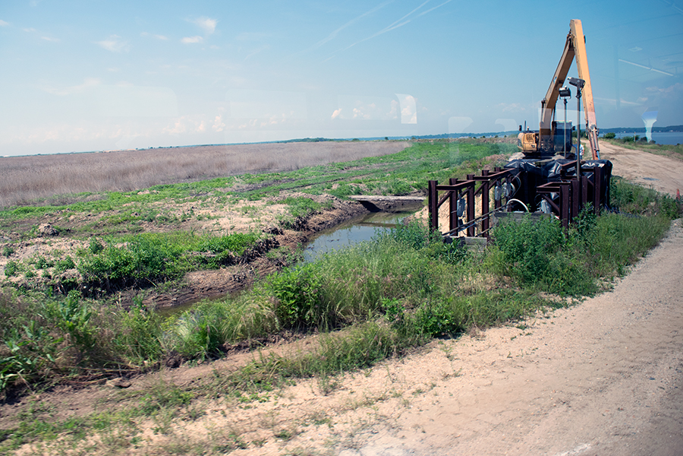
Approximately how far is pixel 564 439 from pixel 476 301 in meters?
2.82

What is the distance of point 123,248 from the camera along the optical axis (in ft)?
34.3

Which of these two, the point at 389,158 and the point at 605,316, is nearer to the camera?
the point at 605,316

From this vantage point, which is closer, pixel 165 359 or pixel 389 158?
pixel 165 359

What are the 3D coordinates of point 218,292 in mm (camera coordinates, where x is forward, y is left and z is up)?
(10055, 2902, -1509)

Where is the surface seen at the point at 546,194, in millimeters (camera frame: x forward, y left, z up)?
(9391, -4512, 742)

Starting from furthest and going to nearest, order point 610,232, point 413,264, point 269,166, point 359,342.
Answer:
point 269,166
point 610,232
point 413,264
point 359,342

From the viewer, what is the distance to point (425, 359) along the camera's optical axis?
189 inches

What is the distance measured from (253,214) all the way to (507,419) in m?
12.8

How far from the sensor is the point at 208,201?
1827cm

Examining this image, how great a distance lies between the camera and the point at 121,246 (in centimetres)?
1097

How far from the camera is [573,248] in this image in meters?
7.85

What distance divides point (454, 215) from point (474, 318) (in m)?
4.39

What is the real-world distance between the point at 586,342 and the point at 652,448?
6.46 feet

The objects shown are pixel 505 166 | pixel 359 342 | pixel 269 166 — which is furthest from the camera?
pixel 269 166

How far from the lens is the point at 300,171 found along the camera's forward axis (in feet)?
108

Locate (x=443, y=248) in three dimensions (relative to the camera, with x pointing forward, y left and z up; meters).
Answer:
(8.18, -1.95, -0.40)

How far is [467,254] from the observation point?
8180 mm

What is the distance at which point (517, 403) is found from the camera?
3.74 m

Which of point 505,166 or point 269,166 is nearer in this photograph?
point 505,166

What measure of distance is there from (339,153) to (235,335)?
4429cm

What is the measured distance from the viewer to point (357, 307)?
6.34 m

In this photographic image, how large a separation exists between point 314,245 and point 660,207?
9986mm
